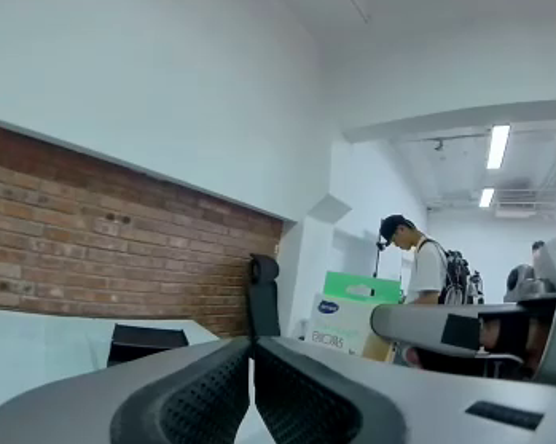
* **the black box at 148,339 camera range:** 64.1 centimetres
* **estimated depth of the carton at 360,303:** 19.4 centimetres
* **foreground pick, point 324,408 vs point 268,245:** point 324,408
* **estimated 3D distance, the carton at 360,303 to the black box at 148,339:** 71.1 centimetres
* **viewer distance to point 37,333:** 50.6 centimetres
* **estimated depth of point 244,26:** 122.7 centimetres
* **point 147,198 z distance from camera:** 99.5 centimetres
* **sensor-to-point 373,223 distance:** 280.5 centimetres
